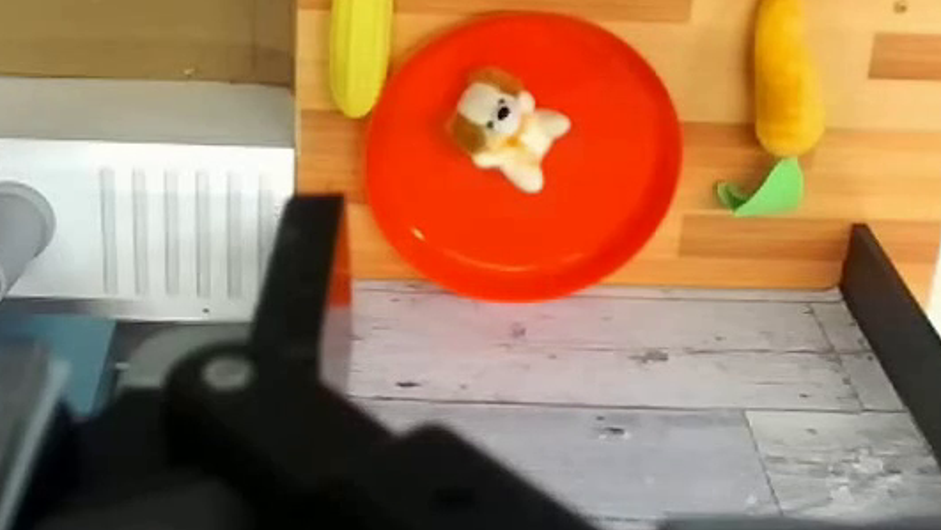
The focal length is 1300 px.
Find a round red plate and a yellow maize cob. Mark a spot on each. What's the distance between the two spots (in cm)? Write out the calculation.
Round red plate: pixel (575, 234), depth ≈ 73.8 cm
Yellow maize cob: pixel (360, 36), depth ≈ 67.0 cm
Offset in the image plane ≈ 15.9 cm
Depth offset = 73.8 - 67.0 = 6.8 cm
Distance = sqrt(offset in the image plane^2 + depth offset^2) = sqrt(15.9^2 + 6.8^2) = 17.3 cm
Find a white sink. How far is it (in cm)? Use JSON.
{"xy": [130, 107], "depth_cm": 79.7}
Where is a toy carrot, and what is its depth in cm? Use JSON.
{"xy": [784, 66], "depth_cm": 69.5}
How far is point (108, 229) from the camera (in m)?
0.76
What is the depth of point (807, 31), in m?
0.72
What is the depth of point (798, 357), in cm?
70.9
